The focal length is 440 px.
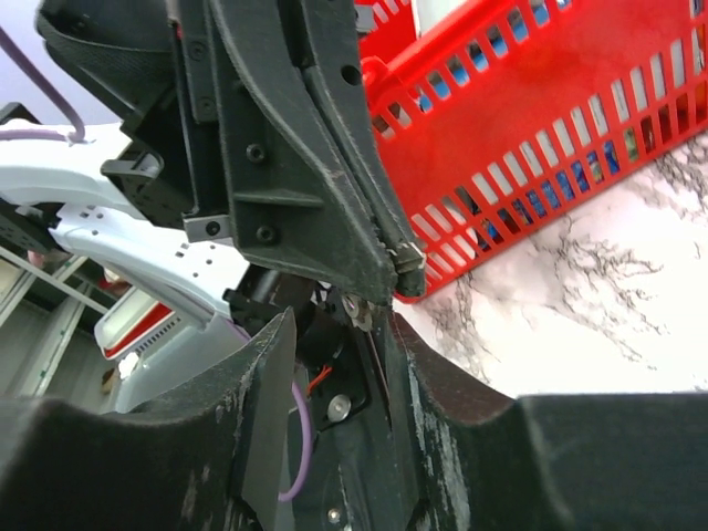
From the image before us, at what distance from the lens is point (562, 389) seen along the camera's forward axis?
328mm

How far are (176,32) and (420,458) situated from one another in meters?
0.160

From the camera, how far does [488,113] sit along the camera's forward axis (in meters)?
0.327

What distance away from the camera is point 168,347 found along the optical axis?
82.7 centimetres

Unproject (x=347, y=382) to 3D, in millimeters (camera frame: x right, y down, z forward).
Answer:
(-10, 123, 466)

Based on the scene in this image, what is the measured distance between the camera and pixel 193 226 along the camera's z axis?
0.168 m

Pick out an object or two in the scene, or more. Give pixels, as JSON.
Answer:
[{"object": "thin metal key", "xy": [354, 306]}]

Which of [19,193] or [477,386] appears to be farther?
[19,193]

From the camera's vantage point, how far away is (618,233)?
1.232 feet

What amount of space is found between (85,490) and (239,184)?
0.430 ft

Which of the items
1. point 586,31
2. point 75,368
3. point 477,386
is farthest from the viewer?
point 75,368

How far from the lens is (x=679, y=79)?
0.333 metres

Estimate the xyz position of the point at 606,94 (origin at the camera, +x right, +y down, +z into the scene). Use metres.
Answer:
(0.193, -0.134, 0.332)

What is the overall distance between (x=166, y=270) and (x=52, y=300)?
102.94 inches

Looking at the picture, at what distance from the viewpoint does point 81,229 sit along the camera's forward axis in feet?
1.390

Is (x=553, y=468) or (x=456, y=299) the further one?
(x=456, y=299)

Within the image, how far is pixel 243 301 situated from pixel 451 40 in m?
0.282

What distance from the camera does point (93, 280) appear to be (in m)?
2.391
